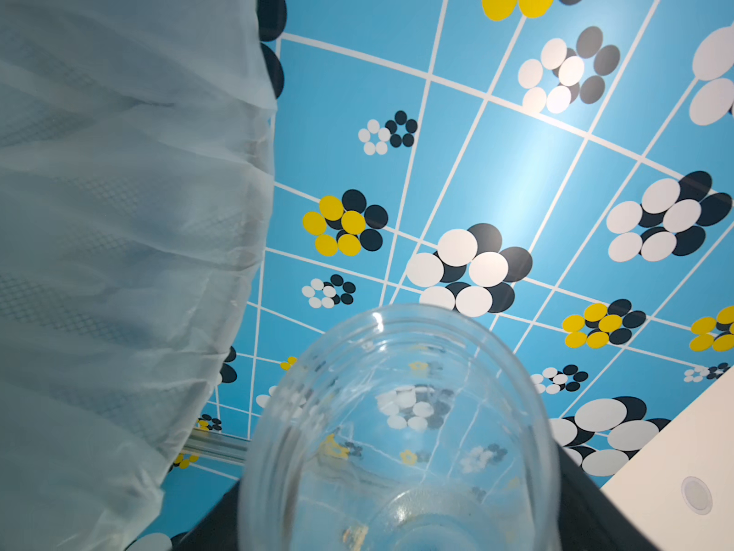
**depth of pixel (x=138, y=369)
(in cm) A rough figure will do. Format: JSON**
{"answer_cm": 17}

**Length of the straight line joining pixel (x=75, y=414) and pixel (x=133, y=220)? (in cm) A rough figure will do. Format: JSON**
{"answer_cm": 9}

**What depth would a depth sensor at the camera report for pixel (x=149, y=355)? (in cm) A rough figure will do. Format: JSON**
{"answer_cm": 17}

**Compute the depth of pixel (x=133, y=220) in camera coordinates. (in cm) A rough figure will do. Format: JSON**
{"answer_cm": 18}

**Depth of pixel (x=514, y=137) minus depth of pixel (x=248, y=230)? (in cm) A rough figure will do. Format: JSON**
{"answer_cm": 14}

**Quick one: pixel (x=75, y=414) or pixel (x=728, y=49), which is farther out from the camera? Format: JSON**
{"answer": "pixel (x=728, y=49)"}

**Estimate, in the real 3D scene, the distance from pixel (x=149, y=355) to pixel (x=248, y=230). (in cm) A rough figure will do. Format: JSON**
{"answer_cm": 8}

